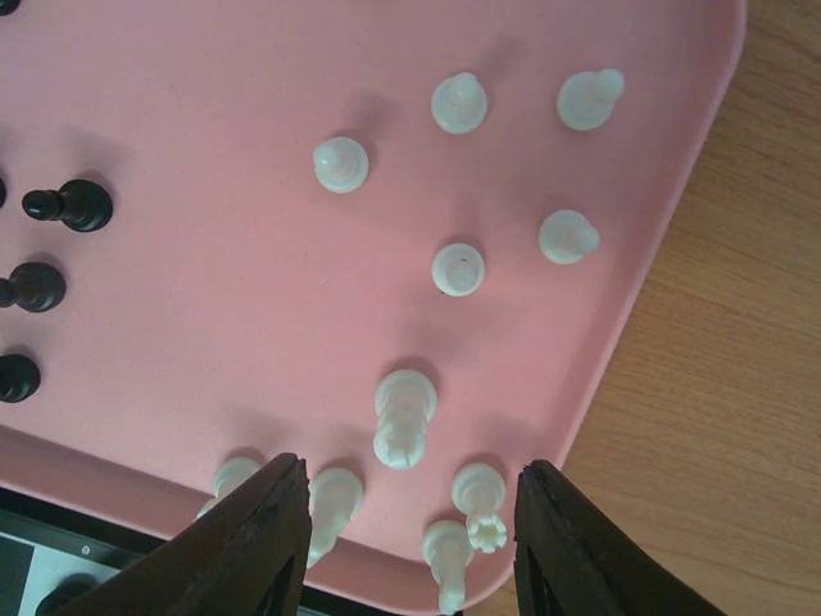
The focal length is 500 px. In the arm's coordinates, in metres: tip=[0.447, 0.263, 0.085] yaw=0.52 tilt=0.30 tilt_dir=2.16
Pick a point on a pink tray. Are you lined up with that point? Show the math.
Pink tray: at (240, 308)
Going straight down, the gripper lands at: (421, 396)
Error right in the picture ≈ -0.058 m
Error up in the picture ≈ 0.024 m
Picture right, in the arm's axes = (cos(yaw), sin(yaw)) = (cos(0.52), sin(0.52)) = (0.868, 0.497)
Picture up, in the arm's axes = (-sin(yaw), cos(yaw)) = (-0.497, 0.868)
Move = error right × picture right + error up × picture up = -0.058 × (0.868, 0.497) + 0.024 × (-0.497, 0.868) = (-0.062, -0.008) m
New position = tip + move = (0.447, 0.263) + (-0.062, -0.008) = (0.385, 0.255) m
Distance to move = √((-0.062)² + (-0.008)²) = 0.063 m
Lined up (within 0.02 m)? 0.063 ≥ 0.02, so no
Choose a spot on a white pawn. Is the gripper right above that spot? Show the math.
White pawn: at (588, 95)
Going straight down, the gripper lands at: (421, 396)
Error right in the picture ≈ 0.046 m
Error up in the picture ≈ 0.086 m
Picture right, in the arm's axes = (cos(yaw), sin(yaw)) = (cos(0.52), sin(0.52)) = (0.868, 0.497)
Picture up, in the arm's axes = (-sin(yaw), cos(yaw)) = (-0.497, 0.868)
Move = error right × picture right + error up × picture up = 0.046 × (0.868, 0.497) + 0.086 × (-0.497, 0.868) = (-0.003, 0.098) m
New position = tip + move = (0.447, 0.263) + (-0.003, 0.098) = (0.444, 0.361) m
Distance to move = √((-0.003)² + 0.098²) = 0.098 m
Lined up (within 0.02 m)? 0.098 ≥ 0.02, so no
